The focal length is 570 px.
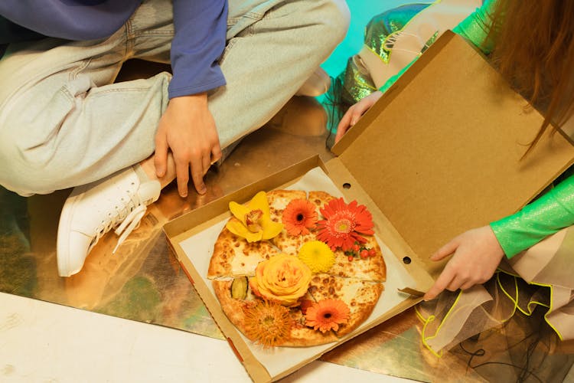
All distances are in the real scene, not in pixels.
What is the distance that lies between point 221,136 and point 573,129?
1.95 ft

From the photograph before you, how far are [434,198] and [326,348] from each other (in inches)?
12.3

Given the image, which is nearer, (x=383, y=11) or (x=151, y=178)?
(x=151, y=178)

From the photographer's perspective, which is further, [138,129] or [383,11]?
[383,11]

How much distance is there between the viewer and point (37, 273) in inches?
40.5

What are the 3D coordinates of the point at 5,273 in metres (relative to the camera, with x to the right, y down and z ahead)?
(-0.51, 0.15, 1.03)

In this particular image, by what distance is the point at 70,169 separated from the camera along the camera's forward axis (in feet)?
3.05

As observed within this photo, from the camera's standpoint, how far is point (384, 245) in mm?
1011

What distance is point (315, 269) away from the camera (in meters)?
0.95

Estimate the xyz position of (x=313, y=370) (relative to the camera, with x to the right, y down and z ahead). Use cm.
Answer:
(4, 30, 95)

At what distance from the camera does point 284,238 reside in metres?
1.00

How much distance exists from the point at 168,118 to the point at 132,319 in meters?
0.36

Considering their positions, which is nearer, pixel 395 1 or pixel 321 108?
pixel 321 108

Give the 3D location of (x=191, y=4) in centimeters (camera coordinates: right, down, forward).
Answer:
(-17, -33, 100)

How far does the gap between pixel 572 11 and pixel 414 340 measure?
0.58 meters

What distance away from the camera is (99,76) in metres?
1.04

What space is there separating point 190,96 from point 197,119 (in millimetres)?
41

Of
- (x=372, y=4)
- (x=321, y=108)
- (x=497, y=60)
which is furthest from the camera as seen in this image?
(x=372, y=4)

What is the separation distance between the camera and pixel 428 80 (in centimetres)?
100

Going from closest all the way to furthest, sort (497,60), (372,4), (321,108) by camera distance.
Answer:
1. (497,60)
2. (321,108)
3. (372,4)

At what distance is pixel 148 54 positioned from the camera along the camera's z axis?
1134 mm

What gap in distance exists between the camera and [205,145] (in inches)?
40.1

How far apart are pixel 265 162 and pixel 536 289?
0.57 m
